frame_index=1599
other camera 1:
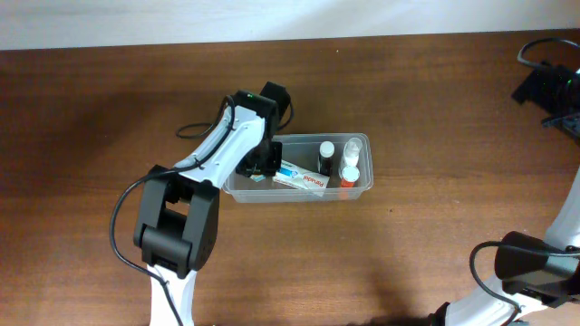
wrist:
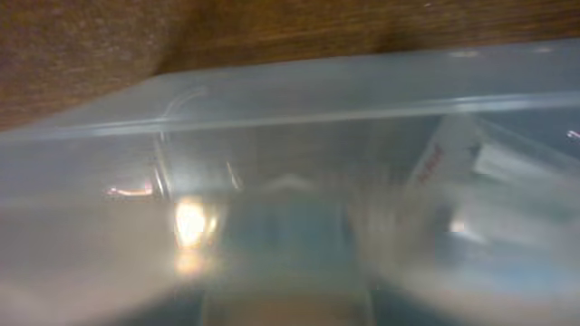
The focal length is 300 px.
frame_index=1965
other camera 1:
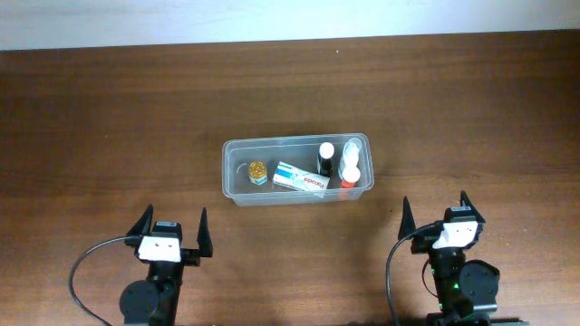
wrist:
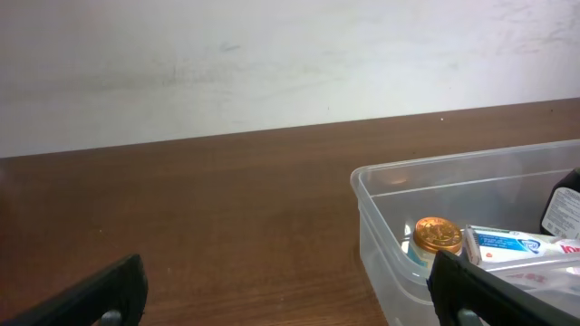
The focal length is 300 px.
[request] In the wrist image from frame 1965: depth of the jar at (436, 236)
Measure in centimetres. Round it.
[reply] 26
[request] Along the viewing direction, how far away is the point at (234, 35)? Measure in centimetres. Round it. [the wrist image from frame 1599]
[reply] 10
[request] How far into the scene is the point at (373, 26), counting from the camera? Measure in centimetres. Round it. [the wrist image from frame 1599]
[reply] 9
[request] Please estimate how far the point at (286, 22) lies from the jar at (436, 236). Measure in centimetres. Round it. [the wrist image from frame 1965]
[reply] 45
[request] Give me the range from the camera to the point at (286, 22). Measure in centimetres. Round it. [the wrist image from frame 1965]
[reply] 54
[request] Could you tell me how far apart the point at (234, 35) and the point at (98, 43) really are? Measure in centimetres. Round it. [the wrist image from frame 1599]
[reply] 5
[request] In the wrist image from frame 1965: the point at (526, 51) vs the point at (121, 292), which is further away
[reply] point at (526, 51)
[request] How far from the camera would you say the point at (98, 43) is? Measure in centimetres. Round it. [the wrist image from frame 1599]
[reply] 11
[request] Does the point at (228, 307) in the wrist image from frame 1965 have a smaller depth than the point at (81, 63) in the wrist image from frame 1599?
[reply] no
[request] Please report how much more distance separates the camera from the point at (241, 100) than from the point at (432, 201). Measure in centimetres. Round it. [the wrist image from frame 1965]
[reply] 28
